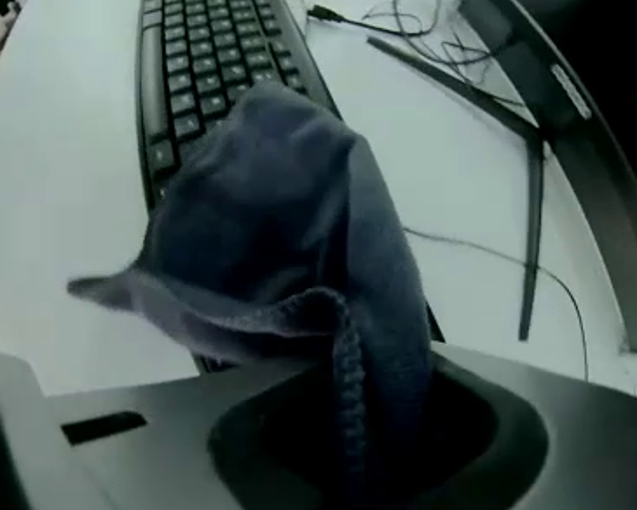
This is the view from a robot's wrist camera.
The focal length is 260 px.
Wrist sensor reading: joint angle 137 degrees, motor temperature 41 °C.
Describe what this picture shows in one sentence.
A dark cloth is held up by a gripper above a white desk with a black keyboard, some cables and a monitor on a stand.
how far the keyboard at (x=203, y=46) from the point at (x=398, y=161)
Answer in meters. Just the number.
0.180
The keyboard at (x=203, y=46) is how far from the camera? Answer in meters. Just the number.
0.163
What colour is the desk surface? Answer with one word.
White
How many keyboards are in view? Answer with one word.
One
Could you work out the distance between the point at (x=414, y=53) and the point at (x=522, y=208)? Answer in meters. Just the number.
0.212
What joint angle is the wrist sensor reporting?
The wrist sensor reports a joint angle of 137 degrees.
